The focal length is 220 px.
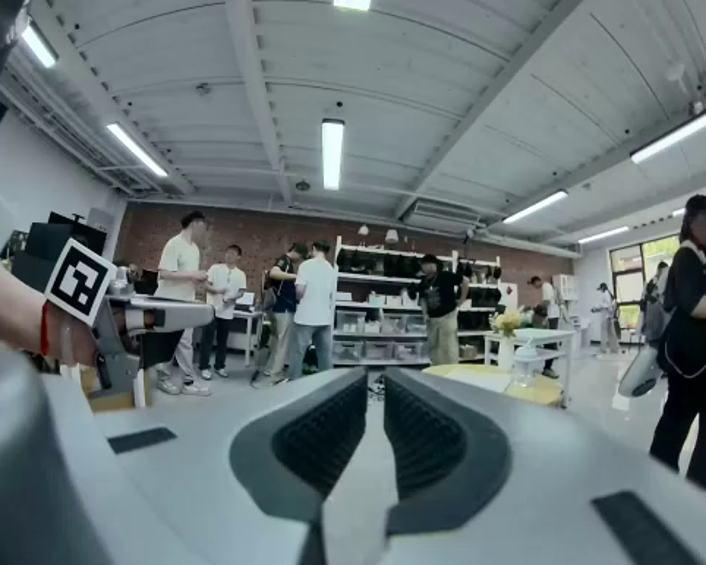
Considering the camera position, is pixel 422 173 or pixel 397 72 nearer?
pixel 397 72

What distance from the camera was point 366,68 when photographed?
4.420ft

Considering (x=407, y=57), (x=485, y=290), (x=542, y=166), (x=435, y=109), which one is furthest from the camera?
(x=485, y=290)

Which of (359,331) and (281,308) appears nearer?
(281,308)

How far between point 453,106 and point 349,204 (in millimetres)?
2689

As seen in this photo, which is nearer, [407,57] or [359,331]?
[407,57]

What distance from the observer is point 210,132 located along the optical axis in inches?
88.85

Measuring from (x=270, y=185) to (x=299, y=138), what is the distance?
1507mm

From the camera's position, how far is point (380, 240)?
4046 mm

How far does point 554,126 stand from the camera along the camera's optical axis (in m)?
1.392

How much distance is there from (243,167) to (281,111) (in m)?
1.481

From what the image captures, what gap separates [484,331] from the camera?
354.9 cm

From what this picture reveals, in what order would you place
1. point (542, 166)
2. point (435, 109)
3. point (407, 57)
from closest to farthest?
1. point (407, 57)
2. point (435, 109)
3. point (542, 166)

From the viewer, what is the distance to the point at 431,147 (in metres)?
2.248

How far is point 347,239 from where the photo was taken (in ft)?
13.093

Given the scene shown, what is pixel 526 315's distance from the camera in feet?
8.751

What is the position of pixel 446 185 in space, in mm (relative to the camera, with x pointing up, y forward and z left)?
(1529, 3051, -1447)

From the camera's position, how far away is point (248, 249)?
380.4cm

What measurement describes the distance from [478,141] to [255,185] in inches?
144.32

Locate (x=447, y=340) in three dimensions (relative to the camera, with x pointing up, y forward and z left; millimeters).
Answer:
(-742, 2564, -1157)

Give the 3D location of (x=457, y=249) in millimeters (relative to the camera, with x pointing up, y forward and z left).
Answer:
(662, 4188, -2160)

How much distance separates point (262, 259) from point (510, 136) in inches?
161.47

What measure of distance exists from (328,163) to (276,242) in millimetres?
2044
